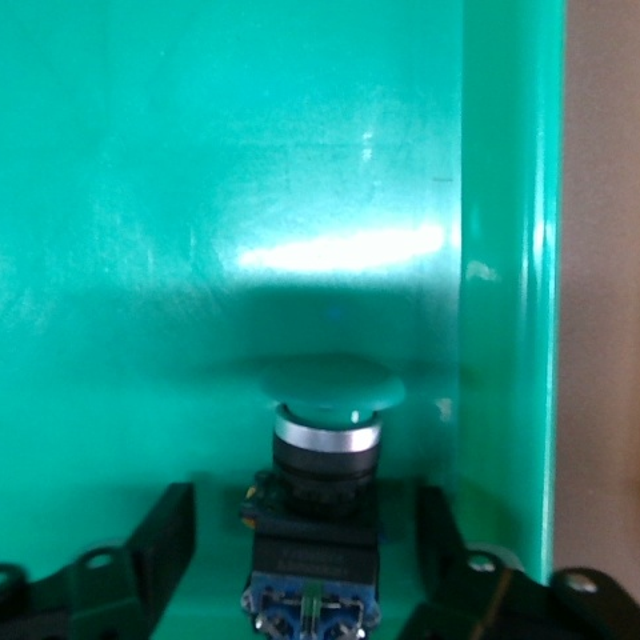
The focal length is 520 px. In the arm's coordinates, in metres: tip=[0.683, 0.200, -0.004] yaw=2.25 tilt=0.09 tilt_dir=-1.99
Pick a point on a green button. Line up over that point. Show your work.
Green button: at (315, 460)
Where the gripper would land: (309, 510)
Gap right in the image ≈ 0.004 m
Gap up in the image ≈ 0.025 m
Image right, in the arm's axes = (cos(yaw), sin(yaw)) = (cos(2.25), sin(2.25)) = (-0.628, 0.778)
Image up, in the arm's axes = (-sin(yaw), cos(yaw)) = (-0.778, -0.628)
Move = gap right × image right + gap up × image up = 0.004 × (-0.628, 0.778) + 0.025 × (-0.778, -0.628) = (-0.022, -0.013) m
Goal = tip + move = (0.683, 0.200) + (-0.022, -0.013) = (0.661, 0.187) m
Length of the move = √((-0.022)² + (-0.013)²) = 0.026 m
Already lined up (within 0.02 m)? 0.026 ≥ 0.02, so no
